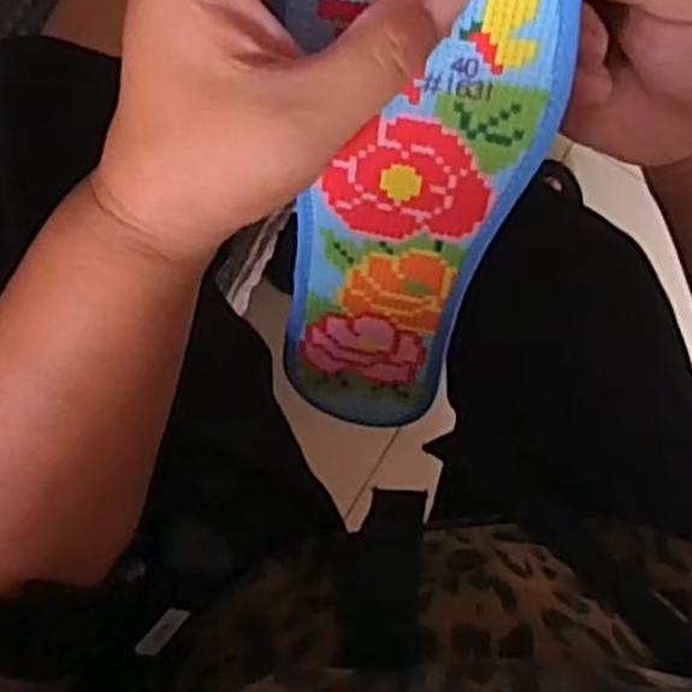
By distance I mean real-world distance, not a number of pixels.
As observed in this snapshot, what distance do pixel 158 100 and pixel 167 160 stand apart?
0.016 meters

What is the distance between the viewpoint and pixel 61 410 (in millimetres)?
261

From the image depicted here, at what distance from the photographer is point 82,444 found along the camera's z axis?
0.269m

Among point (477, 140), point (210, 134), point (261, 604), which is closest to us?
point (210, 134)

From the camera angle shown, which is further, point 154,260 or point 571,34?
point 154,260

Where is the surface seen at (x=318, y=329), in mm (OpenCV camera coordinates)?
(-11, -6, 322)

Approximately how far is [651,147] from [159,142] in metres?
0.158

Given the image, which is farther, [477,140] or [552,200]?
[552,200]

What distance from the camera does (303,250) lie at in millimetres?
292

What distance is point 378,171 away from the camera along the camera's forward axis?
0.260 meters

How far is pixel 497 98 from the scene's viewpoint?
23.7 cm

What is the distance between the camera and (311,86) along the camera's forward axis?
0.685 feet

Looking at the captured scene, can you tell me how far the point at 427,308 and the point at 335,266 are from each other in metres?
0.035

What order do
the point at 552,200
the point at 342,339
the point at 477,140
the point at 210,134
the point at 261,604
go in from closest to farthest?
1. the point at 210,134
2. the point at 477,140
3. the point at 342,339
4. the point at 261,604
5. the point at 552,200

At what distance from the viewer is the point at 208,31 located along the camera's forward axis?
20.8cm

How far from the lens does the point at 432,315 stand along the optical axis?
301 mm

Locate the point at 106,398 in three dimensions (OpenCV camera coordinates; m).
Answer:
(-0.074, 0.016, 0.266)

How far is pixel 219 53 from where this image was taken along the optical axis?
0.688 feet

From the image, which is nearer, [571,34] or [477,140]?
[571,34]

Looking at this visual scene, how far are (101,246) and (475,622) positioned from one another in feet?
0.678

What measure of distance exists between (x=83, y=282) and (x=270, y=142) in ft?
0.251

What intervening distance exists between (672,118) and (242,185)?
0.472 ft

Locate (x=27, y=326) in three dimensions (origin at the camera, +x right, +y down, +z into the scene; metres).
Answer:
(-0.097, -0.006, 0.260)
